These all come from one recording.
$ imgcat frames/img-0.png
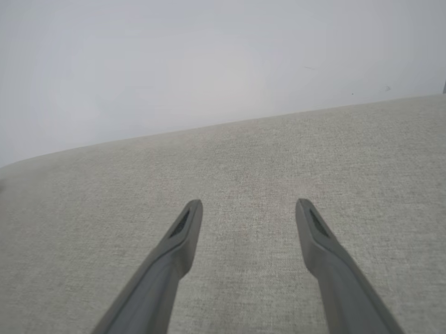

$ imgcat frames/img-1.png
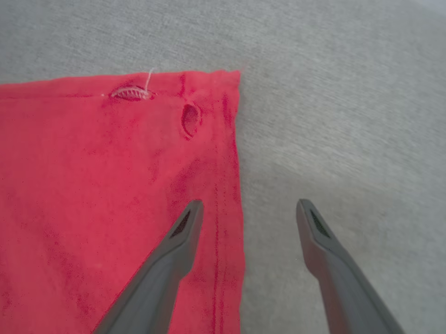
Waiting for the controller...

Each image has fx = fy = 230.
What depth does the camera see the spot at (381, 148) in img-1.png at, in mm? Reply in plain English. Roughly 154mm from the viewpoint.
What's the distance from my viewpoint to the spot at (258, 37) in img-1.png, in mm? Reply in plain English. The camera is 170mm from the spot at (258, 37) in img-1.png.
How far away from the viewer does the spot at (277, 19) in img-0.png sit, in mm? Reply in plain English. The spot at (277, 19) in img-0.png sits about 380mm away.
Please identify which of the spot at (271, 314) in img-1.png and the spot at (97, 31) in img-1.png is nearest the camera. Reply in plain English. Going with the spot at (271, 314) in img-1.png.
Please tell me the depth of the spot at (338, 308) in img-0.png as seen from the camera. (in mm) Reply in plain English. It's 61mm away.
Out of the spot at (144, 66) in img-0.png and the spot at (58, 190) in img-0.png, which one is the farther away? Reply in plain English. The spot at (144, 66) in img-0.png is farther.
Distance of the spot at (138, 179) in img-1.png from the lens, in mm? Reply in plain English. Looks like 141mm.
